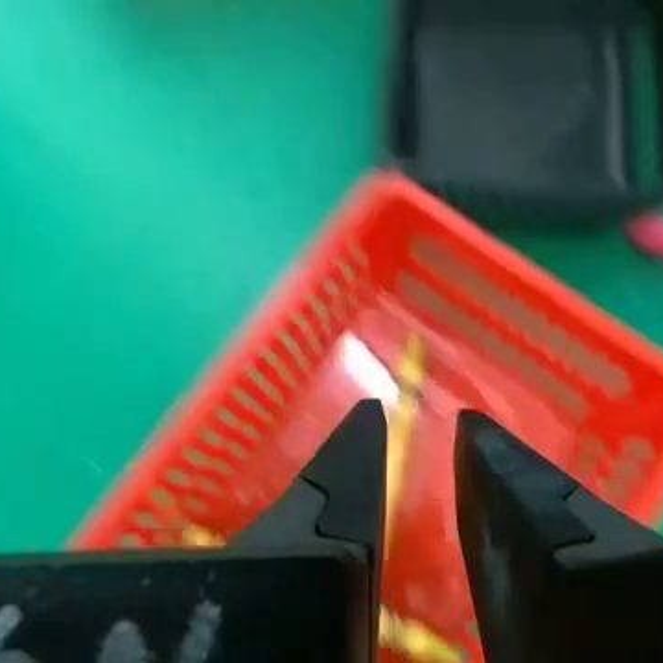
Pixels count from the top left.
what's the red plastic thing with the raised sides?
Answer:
a basket
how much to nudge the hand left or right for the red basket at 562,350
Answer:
Right: 5 cm
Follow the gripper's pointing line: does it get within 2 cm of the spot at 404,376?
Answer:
Nope
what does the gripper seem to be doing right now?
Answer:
reaching for a yellow item
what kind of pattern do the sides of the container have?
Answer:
rows of slotted holes
